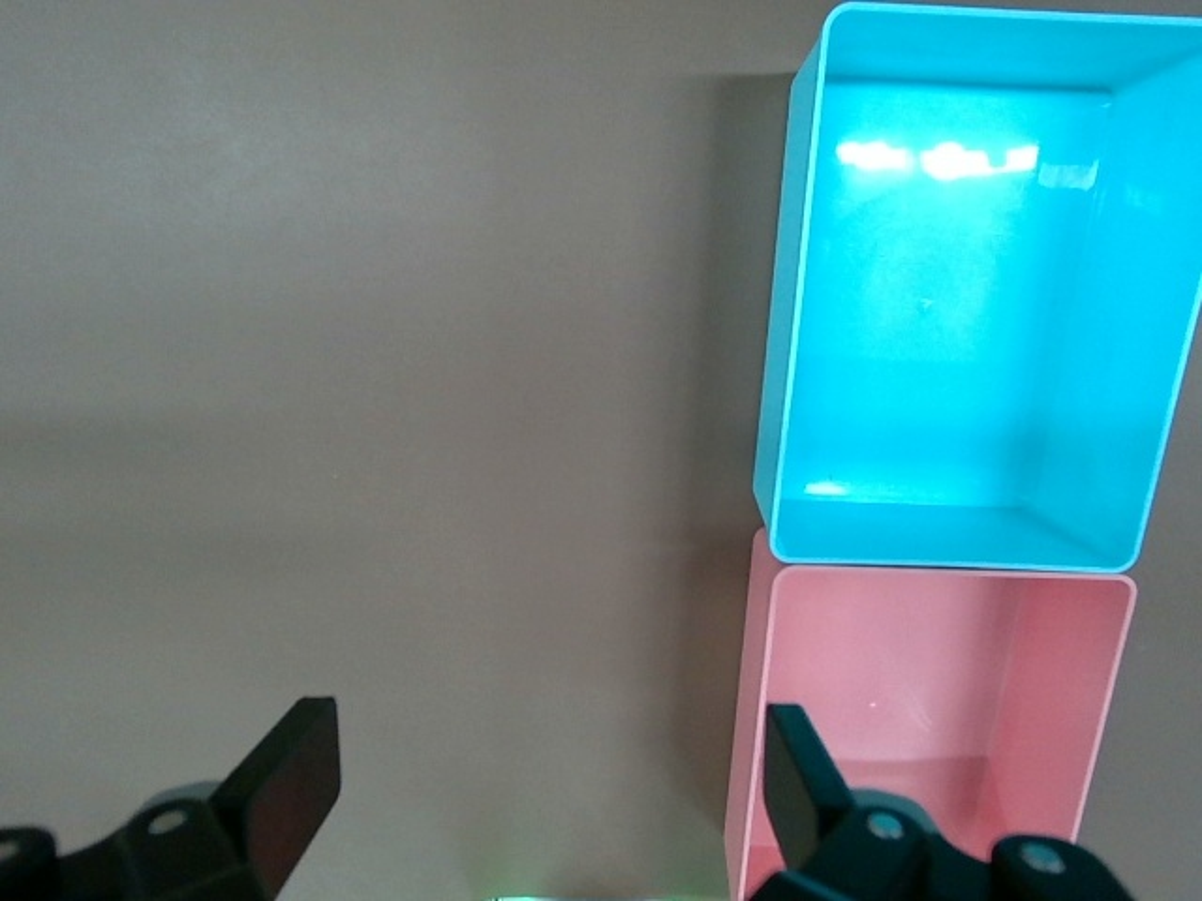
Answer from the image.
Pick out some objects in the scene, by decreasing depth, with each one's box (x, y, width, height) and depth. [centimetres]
pink plastic bin: [725, 529, 411, 370]; 60.2 cm
blue plastic bin: [755, 4, 447, 569]; 51.9 cm

